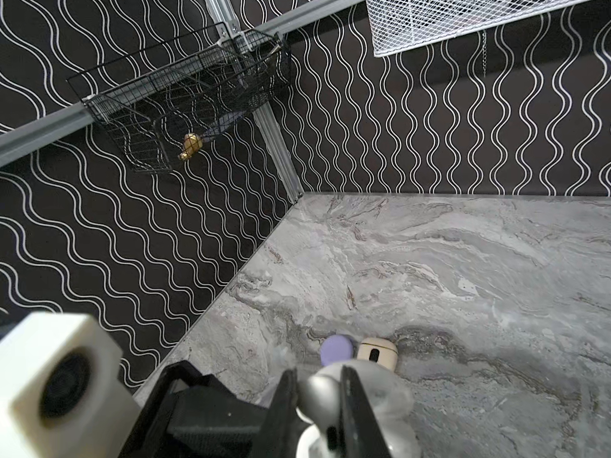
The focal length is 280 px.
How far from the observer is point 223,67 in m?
0.656

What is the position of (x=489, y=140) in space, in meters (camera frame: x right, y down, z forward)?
(0.362, -0.162, 0.529)

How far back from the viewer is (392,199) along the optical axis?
0.660 metres

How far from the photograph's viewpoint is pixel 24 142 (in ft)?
1.324

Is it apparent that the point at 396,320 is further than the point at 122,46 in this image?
No

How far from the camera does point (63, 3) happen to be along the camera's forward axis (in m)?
0.443

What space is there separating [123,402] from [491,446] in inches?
13.58

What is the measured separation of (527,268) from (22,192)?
75.2cm

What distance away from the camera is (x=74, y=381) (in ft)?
0.314

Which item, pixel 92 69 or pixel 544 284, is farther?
pixel 92 69

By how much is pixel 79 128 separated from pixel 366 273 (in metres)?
0.535

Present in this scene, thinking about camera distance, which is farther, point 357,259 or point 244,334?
point 357,259

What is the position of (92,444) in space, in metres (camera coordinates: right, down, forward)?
(-0.084, 0.080, 0.116)

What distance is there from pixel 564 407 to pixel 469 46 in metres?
0.504

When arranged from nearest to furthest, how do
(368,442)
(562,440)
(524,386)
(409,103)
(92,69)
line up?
1. (368,442)
2. (562,440)
3. (524,386)
4. (92,69)
5. (409,103)

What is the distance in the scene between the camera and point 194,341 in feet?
1.811

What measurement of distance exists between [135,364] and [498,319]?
0.639 metres

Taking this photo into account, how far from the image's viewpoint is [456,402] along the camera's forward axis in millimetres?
323

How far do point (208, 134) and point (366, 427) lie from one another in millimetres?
554

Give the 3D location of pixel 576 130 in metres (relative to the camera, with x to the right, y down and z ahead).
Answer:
(0.458, -0.156, 0.448)

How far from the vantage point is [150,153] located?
22.12 inches

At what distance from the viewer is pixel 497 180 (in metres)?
0.561

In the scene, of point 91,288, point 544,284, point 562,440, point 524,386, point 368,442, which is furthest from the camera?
point 91,288
